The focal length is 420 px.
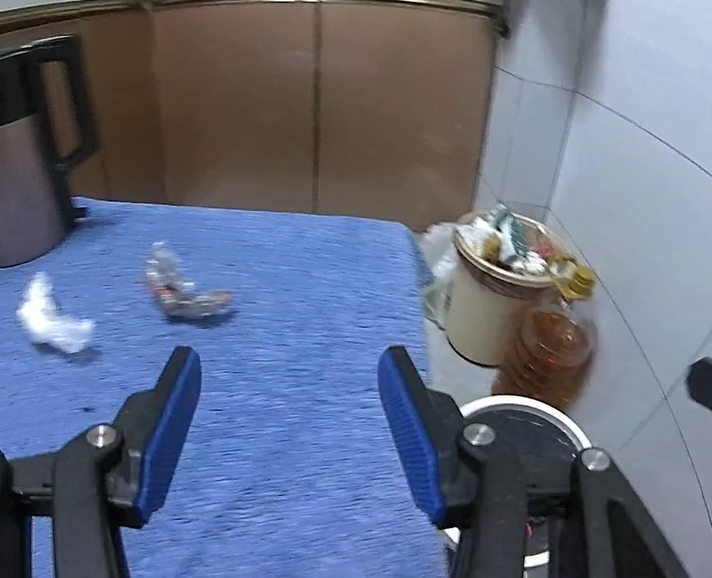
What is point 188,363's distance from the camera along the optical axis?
0.349ft

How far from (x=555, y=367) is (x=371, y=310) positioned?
512mm

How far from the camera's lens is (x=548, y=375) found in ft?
2.36

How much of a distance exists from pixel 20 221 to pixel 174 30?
2.571ft

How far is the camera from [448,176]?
1.11 meters

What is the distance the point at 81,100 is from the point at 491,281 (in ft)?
2.44

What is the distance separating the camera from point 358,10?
836mm

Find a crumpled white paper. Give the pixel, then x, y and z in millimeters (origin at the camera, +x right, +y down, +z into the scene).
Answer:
(52, 314), at (-252, 28, 283)

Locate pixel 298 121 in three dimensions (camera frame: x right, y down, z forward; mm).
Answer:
(-143, -434, 1014)

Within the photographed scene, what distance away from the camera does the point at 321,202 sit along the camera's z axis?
116.2 centimetres

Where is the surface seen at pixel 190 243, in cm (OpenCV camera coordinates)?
(-17.9, -4.7, 42.5)

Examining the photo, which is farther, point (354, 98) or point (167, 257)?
point (354, 98)

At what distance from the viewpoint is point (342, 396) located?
28.8 cm

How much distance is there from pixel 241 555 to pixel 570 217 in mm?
914

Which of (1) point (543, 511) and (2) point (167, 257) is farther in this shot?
(2) point (167, 257)

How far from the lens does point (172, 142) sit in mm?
1038

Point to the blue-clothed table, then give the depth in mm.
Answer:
(296, 468), 239 mm

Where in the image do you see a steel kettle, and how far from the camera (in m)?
[14,156], 0.311 m

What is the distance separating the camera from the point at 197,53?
889 millimetres

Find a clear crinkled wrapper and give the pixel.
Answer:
(183, 287)

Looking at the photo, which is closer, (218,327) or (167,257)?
(218,327)
